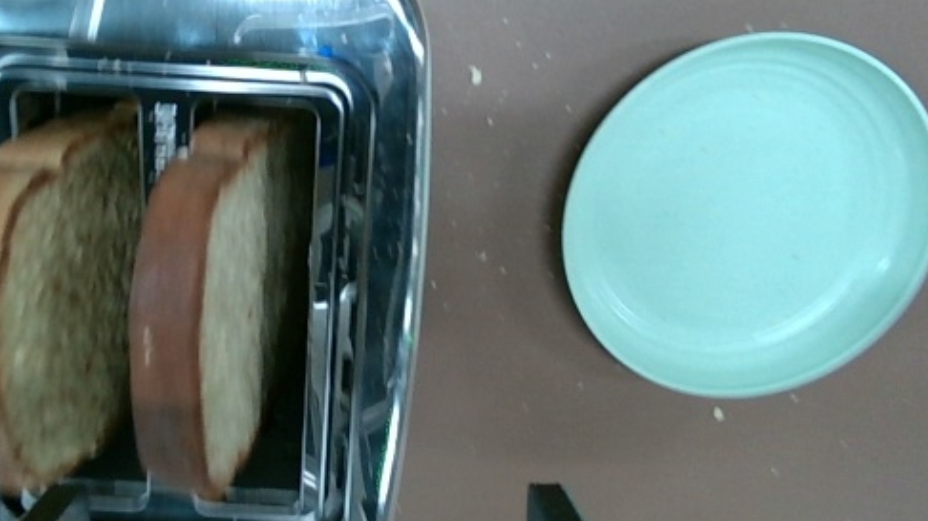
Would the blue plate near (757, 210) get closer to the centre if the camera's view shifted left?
no

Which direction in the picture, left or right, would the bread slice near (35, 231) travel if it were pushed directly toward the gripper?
right

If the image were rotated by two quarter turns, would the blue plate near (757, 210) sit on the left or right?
left

